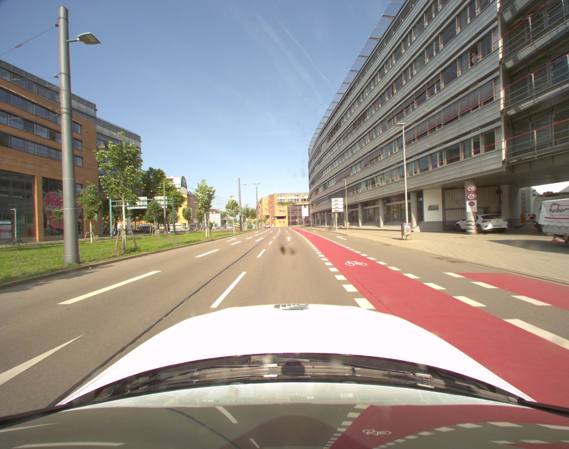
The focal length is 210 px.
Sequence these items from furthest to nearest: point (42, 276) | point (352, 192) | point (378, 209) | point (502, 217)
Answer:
point (352, 192) → point (378, 209) → point (502, 217) → point (42, 276)

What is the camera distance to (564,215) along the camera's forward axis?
8.79 metres

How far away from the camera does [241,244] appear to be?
1552 centimetres

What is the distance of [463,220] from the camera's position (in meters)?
19.3

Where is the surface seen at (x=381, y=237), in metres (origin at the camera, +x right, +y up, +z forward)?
(8.00, -1.24, 18.22)

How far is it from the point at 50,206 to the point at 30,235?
5.41 meters

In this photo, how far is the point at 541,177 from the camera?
17.6 metres

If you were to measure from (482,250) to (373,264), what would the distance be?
6.05m

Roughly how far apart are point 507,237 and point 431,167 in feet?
39.9

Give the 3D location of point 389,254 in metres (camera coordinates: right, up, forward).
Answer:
(4.71, -1.42, 9.92)

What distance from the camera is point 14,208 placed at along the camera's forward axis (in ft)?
102

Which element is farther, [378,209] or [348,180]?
[348,180]

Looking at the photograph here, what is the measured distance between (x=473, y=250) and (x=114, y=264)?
15204 millimetres

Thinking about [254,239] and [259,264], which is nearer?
[259,264]

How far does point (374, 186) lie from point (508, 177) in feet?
54.8

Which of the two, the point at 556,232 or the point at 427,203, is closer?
the point at 556,232

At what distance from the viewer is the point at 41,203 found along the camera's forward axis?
112 feet

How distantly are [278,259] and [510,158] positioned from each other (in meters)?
16.3

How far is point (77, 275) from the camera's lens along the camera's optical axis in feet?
20.9

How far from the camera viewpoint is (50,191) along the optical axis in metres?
35.9

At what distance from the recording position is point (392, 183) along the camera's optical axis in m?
25.1

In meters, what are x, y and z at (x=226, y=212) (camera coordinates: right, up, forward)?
(-9.73, 1.62, 33.40)

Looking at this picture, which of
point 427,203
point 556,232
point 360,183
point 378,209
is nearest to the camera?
point 556,232
